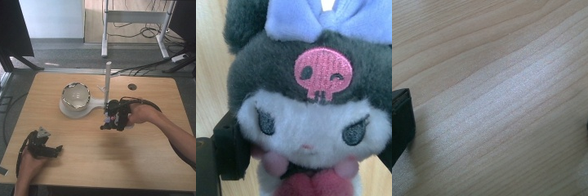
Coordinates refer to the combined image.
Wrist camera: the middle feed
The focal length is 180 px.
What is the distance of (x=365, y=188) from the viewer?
0.242 meters

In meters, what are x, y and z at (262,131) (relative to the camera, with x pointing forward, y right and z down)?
(0.069, -0.012, 0.013)

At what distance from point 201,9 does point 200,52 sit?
0.040 meters

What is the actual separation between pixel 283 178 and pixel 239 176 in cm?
1.9

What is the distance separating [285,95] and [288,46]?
0.054 ft

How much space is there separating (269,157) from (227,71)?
137 millimetres

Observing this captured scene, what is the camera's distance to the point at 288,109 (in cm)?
6.3

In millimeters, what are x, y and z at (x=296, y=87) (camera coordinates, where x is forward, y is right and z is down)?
(60, 1, -3)

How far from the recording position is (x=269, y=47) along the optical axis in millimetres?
59

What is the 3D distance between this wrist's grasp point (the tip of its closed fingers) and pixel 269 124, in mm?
49

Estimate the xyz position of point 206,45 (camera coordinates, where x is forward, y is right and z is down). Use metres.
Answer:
(0.175, -0.087, -0.052)

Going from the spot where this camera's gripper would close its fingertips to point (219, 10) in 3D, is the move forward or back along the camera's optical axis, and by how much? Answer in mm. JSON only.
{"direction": "forward", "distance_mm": 55}

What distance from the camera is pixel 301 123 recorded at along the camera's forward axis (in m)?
0.064

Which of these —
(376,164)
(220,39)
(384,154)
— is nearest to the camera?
(384,154)

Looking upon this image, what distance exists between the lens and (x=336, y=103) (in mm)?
61

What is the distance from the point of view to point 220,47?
177 millimetres

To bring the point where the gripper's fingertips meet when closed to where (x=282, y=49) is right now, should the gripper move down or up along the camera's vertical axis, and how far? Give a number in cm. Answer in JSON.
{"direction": "up", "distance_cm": 2.2}

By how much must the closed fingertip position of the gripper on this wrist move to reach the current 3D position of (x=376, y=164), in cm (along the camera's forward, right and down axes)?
(12.0, 9.9, 8.2)

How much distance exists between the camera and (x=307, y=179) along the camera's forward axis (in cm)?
7.0

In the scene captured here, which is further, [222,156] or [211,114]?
[211,114]

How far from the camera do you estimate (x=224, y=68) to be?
0.601 feet

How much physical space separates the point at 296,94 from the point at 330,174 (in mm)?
35

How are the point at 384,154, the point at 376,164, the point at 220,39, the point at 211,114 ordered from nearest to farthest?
the point at 384,154
the point at 220,39
the point at 211,114
the point at 376,164

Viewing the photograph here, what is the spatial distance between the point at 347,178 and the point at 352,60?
0.150 feet

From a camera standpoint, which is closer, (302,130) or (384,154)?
(302,130)

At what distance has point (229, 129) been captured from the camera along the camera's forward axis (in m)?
0.069

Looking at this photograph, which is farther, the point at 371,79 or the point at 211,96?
the point at 211,96
